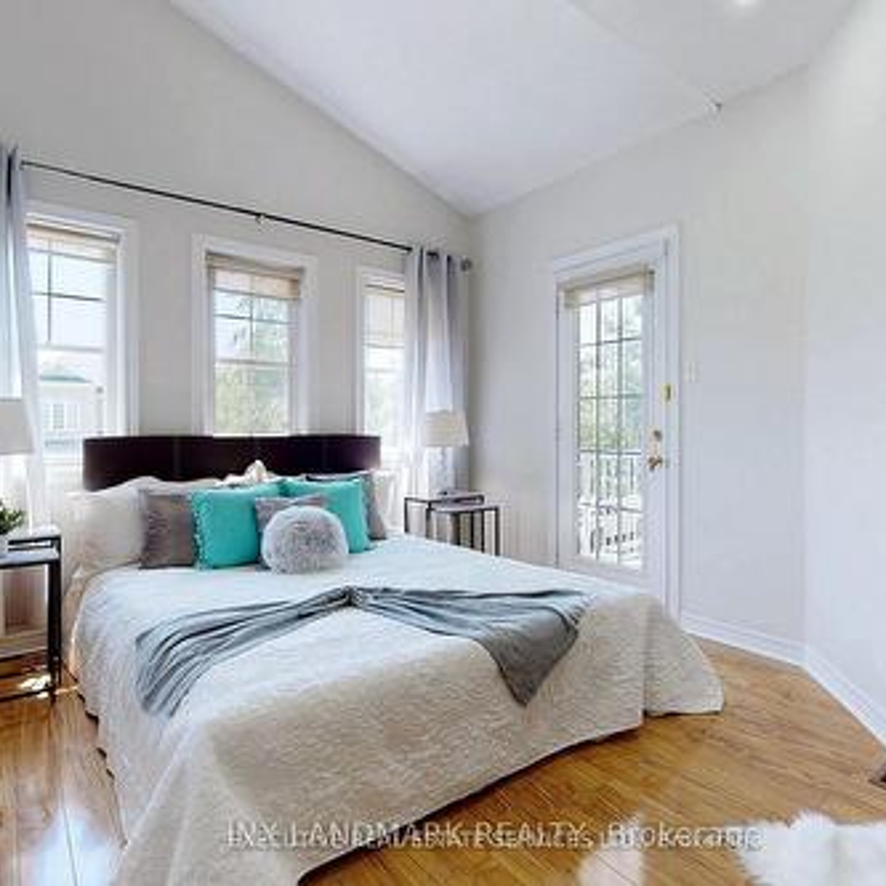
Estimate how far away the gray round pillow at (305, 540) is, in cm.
274.6
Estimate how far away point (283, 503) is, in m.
2.987
